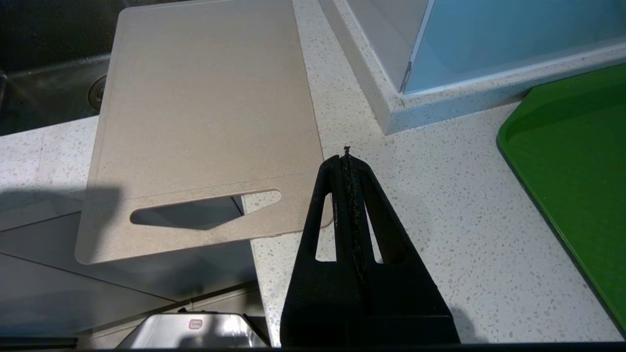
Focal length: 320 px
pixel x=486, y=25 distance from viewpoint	27.5 centimetres
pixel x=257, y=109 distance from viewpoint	38.3 centimetres
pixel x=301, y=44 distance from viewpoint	43.6 centimetres
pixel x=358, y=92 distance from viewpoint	39.4 centimetres
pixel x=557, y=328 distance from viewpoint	26.8 centimetres
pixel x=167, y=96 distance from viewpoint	39.6 centimetres
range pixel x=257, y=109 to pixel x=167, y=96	11.9 centimetres
